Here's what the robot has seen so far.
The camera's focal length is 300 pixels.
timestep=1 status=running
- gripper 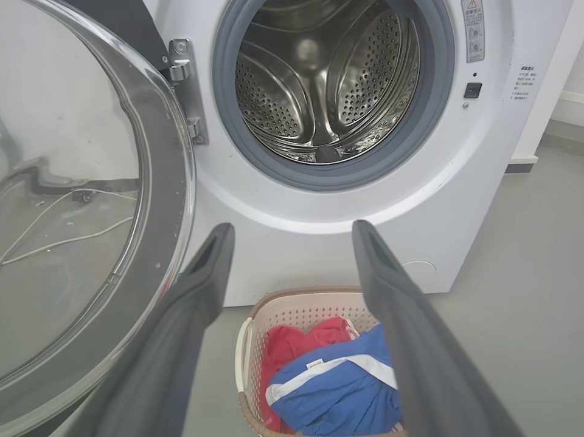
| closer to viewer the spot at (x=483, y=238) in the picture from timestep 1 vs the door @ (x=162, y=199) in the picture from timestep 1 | the door @ (x=162, y=199) in the picture from timestep 1 |
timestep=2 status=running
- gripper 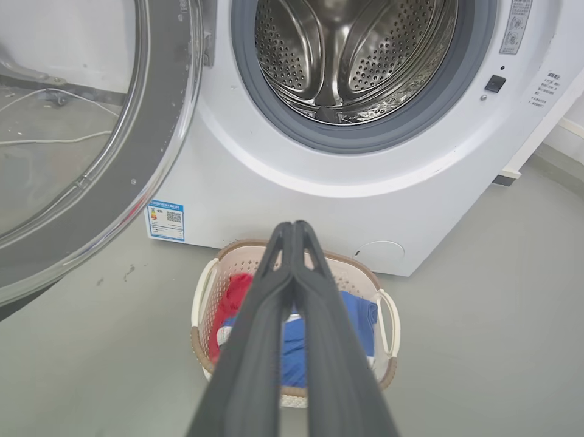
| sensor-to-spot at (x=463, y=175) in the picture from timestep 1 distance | 19 in |
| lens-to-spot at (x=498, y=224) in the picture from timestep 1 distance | 37 in |
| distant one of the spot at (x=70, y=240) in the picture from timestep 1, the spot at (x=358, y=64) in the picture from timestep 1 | the spot at (x=358, y=64) in the picture from timestep 1 |
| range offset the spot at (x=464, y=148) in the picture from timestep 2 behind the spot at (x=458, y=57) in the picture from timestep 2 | 3 in |
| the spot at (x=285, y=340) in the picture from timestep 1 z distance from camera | 23 in |
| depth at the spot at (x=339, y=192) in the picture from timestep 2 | 21 in |
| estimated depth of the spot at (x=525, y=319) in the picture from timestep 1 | 26 in |
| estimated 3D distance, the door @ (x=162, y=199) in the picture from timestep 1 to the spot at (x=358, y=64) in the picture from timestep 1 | 25 in |
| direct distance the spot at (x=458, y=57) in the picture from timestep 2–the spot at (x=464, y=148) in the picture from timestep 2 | 6 in |
